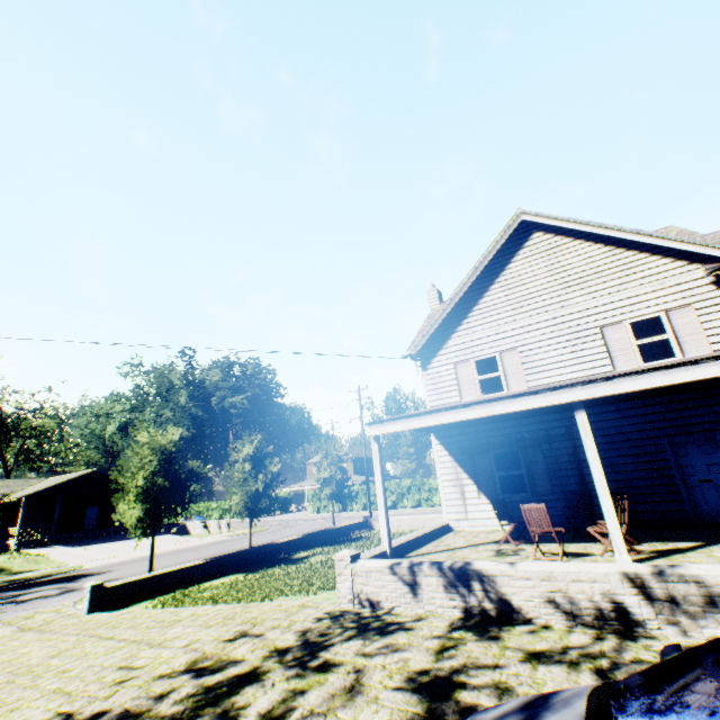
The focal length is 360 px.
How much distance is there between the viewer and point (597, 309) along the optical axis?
40.0ft

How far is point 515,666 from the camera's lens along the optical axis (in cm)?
460

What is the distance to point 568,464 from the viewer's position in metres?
11.6

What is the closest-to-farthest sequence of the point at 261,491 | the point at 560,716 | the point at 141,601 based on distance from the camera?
1. the point at 560,716
2. the point at 141,601
3. the point at 261,491

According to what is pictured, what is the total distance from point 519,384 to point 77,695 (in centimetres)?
1305

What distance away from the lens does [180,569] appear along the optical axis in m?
15.2

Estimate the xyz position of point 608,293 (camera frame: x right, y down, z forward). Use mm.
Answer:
(8366, -2257, 12141)

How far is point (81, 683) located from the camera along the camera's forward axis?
5531mm

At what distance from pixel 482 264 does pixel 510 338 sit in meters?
3.16

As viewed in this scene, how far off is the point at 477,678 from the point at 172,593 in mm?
14212

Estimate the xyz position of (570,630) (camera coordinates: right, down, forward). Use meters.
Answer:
(3.19, 4.09, 5.44)

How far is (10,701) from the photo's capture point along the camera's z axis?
17.6 ft

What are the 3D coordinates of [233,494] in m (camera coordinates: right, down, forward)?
(-7.91, 8.40, 22.50)

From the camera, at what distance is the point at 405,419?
9453 millimetres

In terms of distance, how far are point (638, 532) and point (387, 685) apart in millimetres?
8539

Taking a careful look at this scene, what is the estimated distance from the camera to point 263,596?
9.97m

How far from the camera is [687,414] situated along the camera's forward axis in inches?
408

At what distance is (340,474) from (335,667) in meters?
24.1

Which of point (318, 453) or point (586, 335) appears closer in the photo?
point (586, 335)

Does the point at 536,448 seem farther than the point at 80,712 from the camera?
Yes

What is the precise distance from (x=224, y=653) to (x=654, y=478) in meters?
11.7

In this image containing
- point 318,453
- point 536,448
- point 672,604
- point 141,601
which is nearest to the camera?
point 672,604
